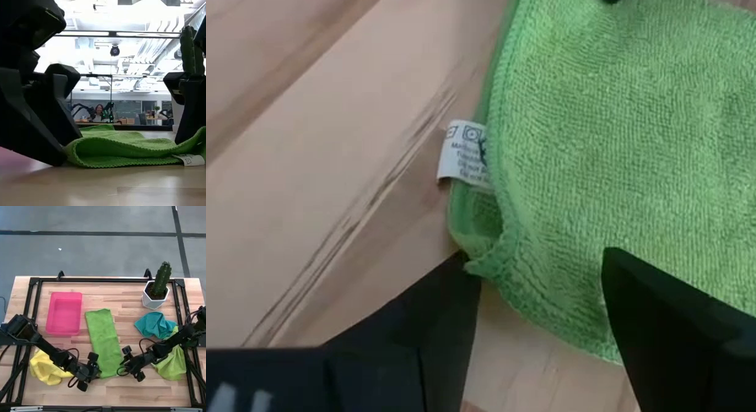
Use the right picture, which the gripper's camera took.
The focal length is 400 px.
1. Is the white label seen at (464, 155) positioned less than 2.3 cm from the arm's fingertips?
1: Yes
2: No
2
